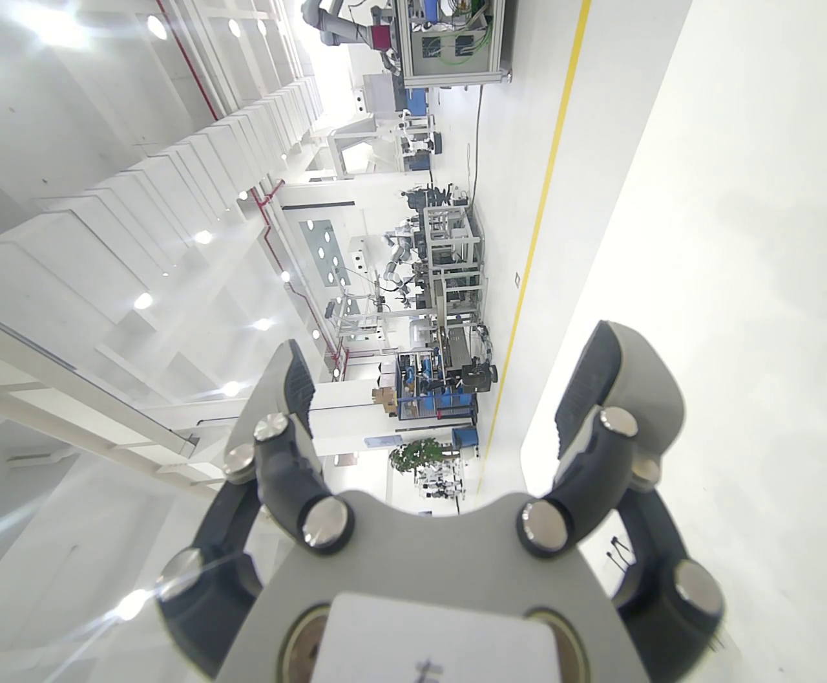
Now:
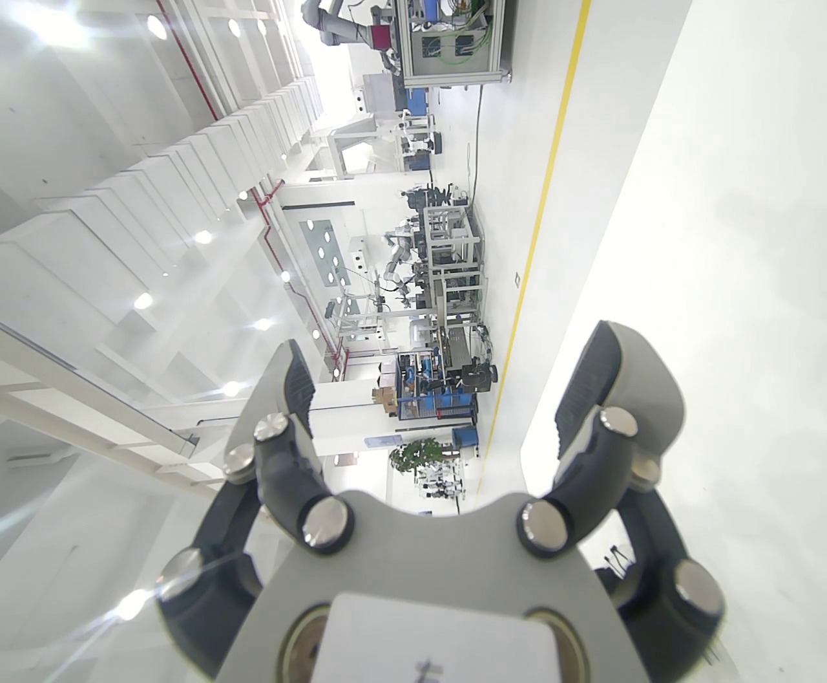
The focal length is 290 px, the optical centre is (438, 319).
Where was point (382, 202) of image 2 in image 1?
[382, 202]
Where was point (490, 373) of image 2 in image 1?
[490, 373]
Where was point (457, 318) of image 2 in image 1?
[457, 318]
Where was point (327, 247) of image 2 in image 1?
[327, 247]
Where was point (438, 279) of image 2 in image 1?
[438, 279]
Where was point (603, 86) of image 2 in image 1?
[603, 87]
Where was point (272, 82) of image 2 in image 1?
[273, 82]
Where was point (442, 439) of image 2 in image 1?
[442, 439]
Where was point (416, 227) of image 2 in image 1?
[416, 228]
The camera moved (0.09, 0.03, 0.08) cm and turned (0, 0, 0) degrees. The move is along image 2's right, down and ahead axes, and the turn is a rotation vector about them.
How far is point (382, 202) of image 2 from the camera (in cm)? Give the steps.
Match in image 1: (382, 202)
Lens distortion: small
Without the rotation = (382, 202) rotated by (0, 0, 0) degrees = (382, 202)
Parallax in x = 382 - 382 = 0 px, too small to triangulate
Estimated depth ≈ 670.6 cm
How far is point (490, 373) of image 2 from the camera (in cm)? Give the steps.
Match in image 1: (490, 373)
Lens distortion: small
Without the rotation = (490, 373) rotated by (0, 0, 0) degrees = (490, 373)
Parallax in x = 490 - 490 = 0 px, too small to triangulate
Estimated depth ≈ 422.6 cm
